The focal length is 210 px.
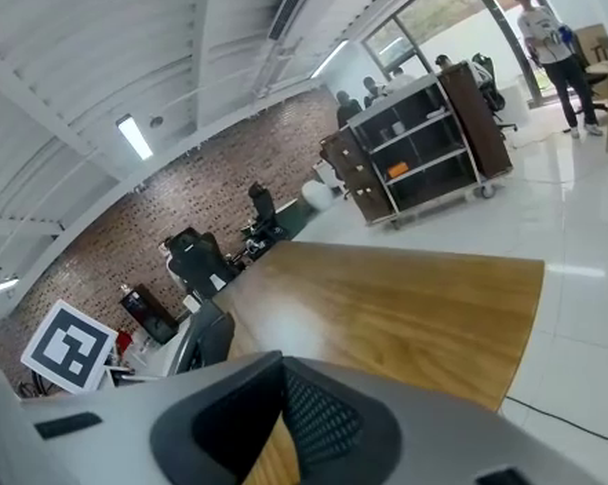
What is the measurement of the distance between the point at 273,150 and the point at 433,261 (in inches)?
155.24

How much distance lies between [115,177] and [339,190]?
12.935ft

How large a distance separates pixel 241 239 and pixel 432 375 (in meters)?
3.595

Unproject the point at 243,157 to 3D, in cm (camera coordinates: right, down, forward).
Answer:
(-107.2, -154.8, 350.6)

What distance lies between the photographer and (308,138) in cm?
403.6

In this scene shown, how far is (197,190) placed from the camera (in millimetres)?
3171

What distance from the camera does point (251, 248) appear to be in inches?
90.17

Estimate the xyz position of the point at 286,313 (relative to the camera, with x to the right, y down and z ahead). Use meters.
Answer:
(-0.038, 0.159, 0.445)

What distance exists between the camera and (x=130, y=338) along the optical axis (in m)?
2.181

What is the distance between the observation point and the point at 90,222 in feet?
7.631

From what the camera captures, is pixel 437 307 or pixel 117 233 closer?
pixel 437 307

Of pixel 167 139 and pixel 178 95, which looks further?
pixel 167 139

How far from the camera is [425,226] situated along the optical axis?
165.5 centimetres

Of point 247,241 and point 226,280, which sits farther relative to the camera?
point 247,241

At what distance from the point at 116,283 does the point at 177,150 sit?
2.446 m

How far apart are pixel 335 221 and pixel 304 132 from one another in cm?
223.7

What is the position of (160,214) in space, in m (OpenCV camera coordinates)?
(-2.323, -0.485, 2.902)

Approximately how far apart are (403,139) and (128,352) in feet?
14.178

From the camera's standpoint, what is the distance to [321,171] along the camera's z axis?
404.5 centimetres

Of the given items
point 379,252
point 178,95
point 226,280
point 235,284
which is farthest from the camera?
point 178,95

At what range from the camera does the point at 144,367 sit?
224.0 centimetres

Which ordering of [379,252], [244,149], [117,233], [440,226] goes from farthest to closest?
[244,149] → [117,233] → [440,226] → [379,252]

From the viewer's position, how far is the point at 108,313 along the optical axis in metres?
2.484
